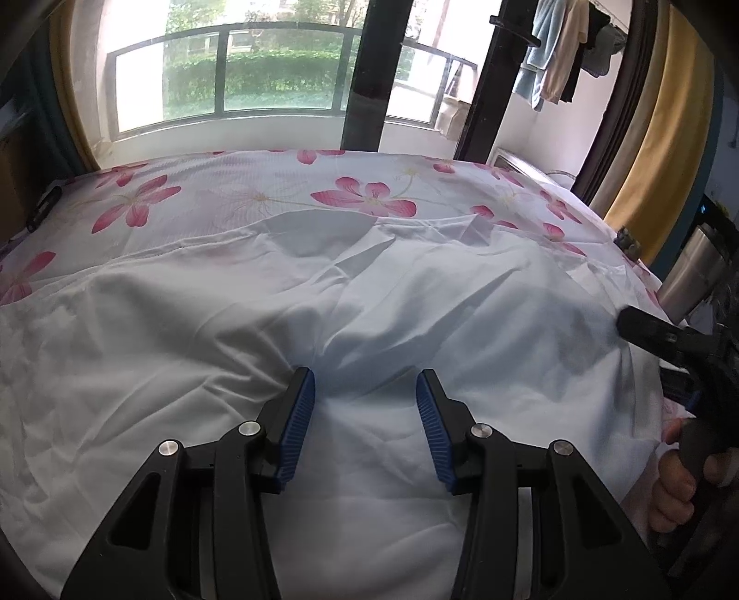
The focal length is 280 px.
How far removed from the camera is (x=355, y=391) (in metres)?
0.122

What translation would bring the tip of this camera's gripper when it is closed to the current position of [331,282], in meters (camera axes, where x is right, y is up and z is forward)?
(-0.020, 0.046, 0.036)

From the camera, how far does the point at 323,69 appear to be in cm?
127.9

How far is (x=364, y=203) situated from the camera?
0.265 meters

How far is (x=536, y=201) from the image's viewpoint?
38.1 centimetres

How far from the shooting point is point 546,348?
138 millimetres

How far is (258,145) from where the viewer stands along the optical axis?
145.1 centimetres

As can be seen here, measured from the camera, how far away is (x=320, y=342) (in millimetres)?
128

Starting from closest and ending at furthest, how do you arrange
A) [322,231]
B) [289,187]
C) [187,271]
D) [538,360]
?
1. [538,360]
2. [187,271]
3. [322,231]
4. [289,187]

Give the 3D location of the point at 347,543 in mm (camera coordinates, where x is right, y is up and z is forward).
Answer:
(-7, -91, 78)

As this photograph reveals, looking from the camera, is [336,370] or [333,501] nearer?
[333,501]

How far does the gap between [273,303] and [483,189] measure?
349 millimetres

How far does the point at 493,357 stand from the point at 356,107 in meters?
0.464

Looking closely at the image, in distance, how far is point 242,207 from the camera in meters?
0.228

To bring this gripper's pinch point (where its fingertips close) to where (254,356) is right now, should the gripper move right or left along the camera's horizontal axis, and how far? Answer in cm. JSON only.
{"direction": "left", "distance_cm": 4.9}

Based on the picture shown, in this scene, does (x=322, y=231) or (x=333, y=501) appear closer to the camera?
(x=333, y=501)

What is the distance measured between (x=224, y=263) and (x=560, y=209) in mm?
507

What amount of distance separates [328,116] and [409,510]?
6.001ft

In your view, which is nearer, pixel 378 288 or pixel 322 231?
pixel 378 288

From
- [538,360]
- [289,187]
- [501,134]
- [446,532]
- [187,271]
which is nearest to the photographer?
[446,532]

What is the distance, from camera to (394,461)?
10.4cm

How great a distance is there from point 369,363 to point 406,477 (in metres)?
0.053

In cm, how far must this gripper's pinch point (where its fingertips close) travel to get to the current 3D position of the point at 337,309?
3.6

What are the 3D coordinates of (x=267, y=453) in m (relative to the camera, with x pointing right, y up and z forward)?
(-0.028, -0.043, 0.069)

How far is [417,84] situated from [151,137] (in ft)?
5.830

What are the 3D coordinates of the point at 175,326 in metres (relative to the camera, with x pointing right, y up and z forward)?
(-0.095, -0.012, 0.119)

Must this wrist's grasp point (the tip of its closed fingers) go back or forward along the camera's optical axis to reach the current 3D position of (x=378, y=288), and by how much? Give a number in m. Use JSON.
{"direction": "forward", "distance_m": 0.029}
